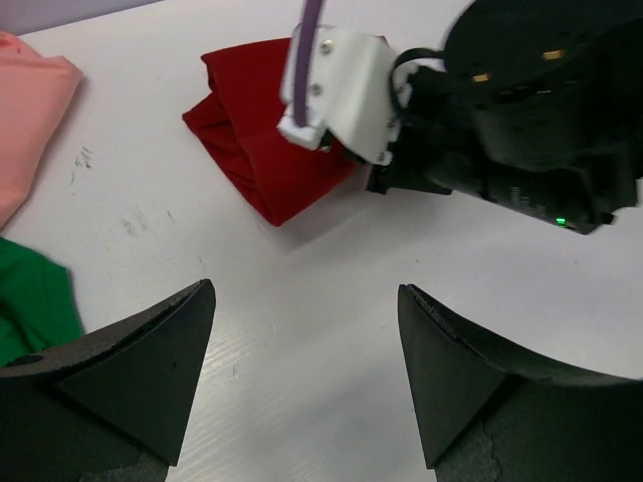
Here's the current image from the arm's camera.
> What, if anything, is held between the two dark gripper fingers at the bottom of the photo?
Nothing; the fingers are open and empty.
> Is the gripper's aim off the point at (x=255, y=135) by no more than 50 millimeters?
No
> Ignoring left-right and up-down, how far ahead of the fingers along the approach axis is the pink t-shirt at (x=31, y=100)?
249 millimeters
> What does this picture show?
A robot's wrist camera looks down at a white table with pink, green and red folded cloths on it, while another black and white robot arm reaches in over the red one.
